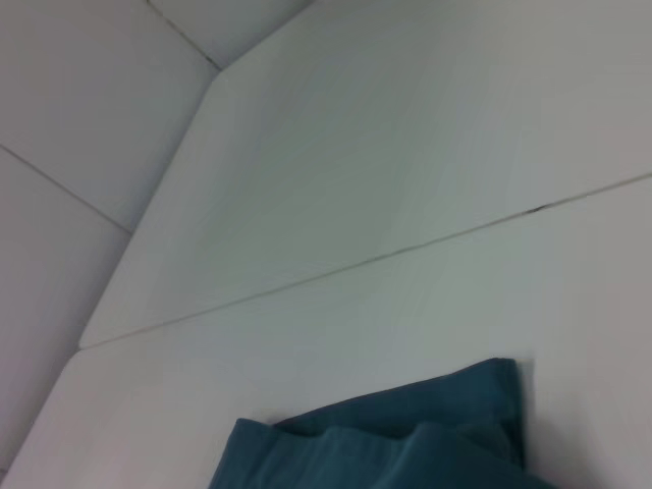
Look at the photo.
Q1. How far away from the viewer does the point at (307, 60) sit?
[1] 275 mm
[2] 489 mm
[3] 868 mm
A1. 3

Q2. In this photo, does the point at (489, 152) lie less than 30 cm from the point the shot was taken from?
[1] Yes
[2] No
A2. 2

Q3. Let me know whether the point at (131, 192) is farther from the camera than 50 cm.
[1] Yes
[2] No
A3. 1

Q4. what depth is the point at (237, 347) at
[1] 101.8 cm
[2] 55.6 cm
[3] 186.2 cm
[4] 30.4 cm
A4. 2

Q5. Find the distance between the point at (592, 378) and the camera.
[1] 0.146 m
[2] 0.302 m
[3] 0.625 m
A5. 2

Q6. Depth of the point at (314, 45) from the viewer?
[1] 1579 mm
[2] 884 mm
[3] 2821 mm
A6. 2

